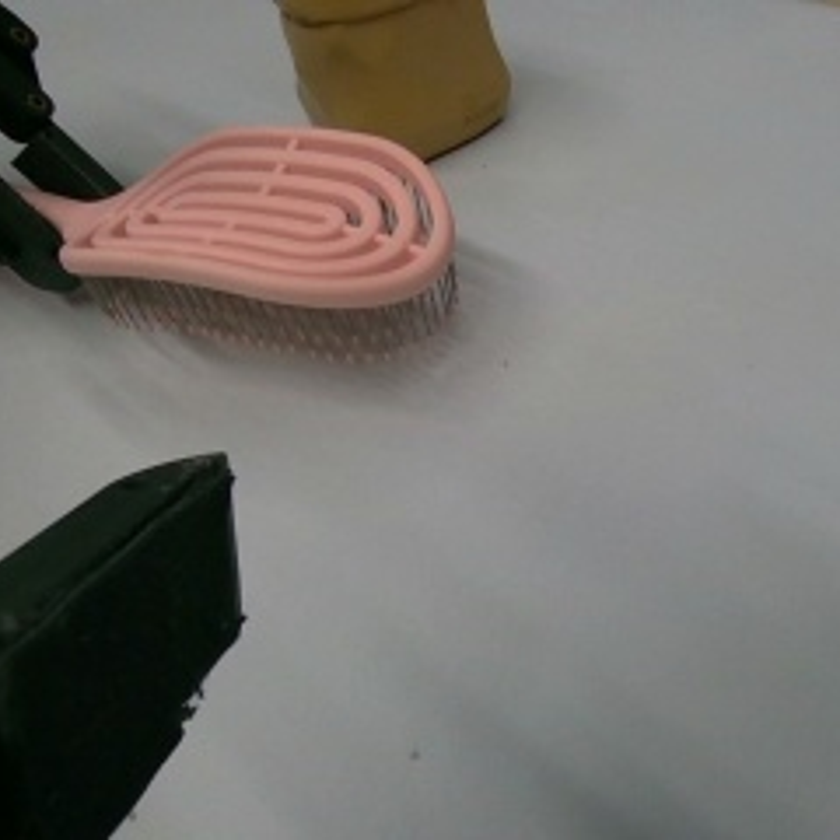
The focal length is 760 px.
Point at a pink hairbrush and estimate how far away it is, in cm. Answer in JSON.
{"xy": [278, 243], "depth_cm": 21.5}
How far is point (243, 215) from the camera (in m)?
0.229
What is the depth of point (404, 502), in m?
0.195
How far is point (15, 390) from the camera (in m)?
0.239
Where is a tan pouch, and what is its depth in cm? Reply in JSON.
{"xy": [400, 68], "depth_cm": 27.3}
